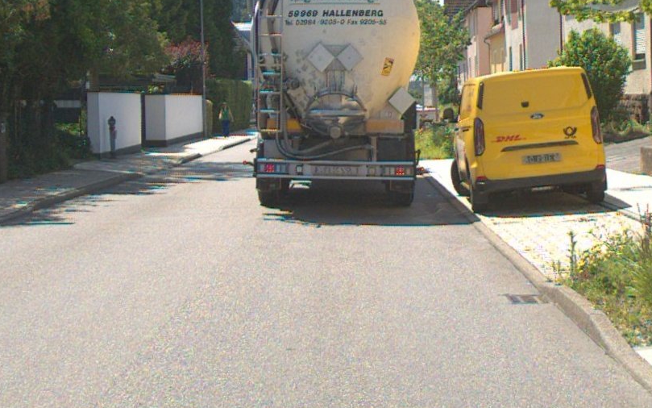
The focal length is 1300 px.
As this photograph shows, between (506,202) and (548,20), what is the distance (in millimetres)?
42324

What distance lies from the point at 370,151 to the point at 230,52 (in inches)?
2326

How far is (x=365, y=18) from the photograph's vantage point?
18233mm

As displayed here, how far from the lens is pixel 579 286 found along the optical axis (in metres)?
10.5

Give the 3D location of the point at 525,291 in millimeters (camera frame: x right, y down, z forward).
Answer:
(1694, 708, 11067)

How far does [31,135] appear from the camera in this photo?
93.8 feet

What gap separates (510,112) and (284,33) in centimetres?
339

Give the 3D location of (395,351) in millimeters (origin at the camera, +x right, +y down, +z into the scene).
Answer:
(446, 896, 8432)

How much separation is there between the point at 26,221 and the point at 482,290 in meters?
9.04

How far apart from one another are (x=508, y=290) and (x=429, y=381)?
3.80 meters

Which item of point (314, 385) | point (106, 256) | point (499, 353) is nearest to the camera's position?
point (314, 385)

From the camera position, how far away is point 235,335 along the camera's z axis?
9.05 metres

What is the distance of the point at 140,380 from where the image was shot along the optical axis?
744cm

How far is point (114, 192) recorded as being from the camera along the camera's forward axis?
81.0 feet

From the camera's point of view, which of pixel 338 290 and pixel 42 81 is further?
pixel 42 81

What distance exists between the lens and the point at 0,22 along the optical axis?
2263cm

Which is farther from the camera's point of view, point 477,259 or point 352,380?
point 477,259

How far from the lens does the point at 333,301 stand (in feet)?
34.6

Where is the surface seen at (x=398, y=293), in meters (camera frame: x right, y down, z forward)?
(0.61, 0.72, 11.03)

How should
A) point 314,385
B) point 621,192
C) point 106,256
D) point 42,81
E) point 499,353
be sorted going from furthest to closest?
point 42,81
point 621,192
point 106,256
point 499,353
point 314,385

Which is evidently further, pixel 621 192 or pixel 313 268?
pixel 621 192

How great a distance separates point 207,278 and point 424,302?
233 centimetres

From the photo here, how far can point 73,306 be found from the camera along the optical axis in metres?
10.2
